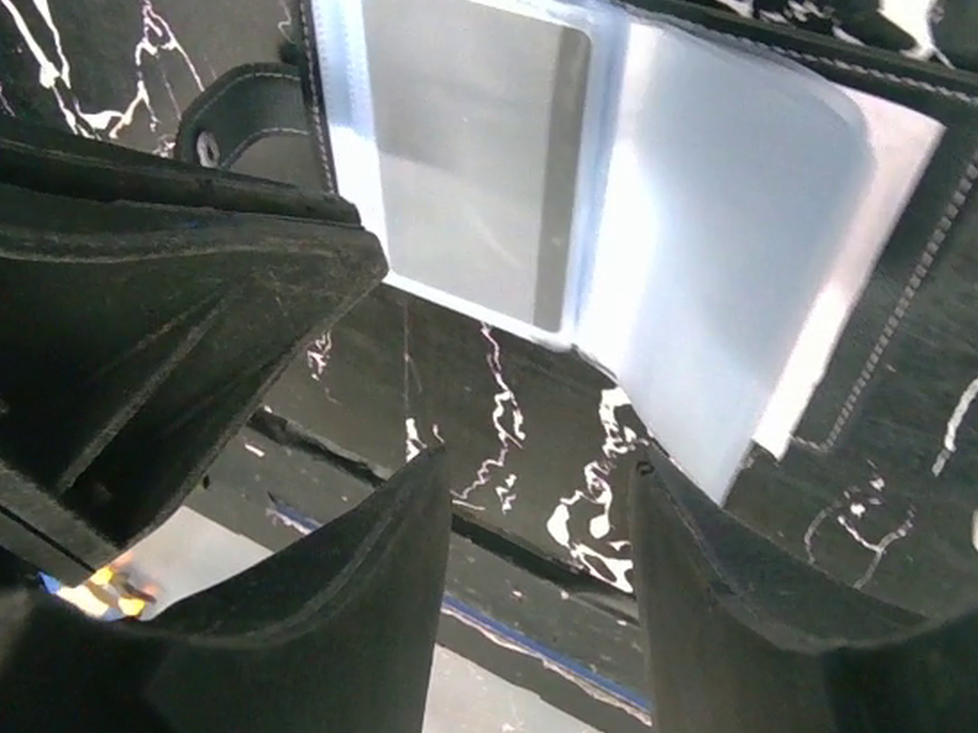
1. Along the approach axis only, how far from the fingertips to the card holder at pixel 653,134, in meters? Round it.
0.06 meters.
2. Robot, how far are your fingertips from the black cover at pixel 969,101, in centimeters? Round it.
10 centimeters.
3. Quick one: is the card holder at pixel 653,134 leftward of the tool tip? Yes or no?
No.
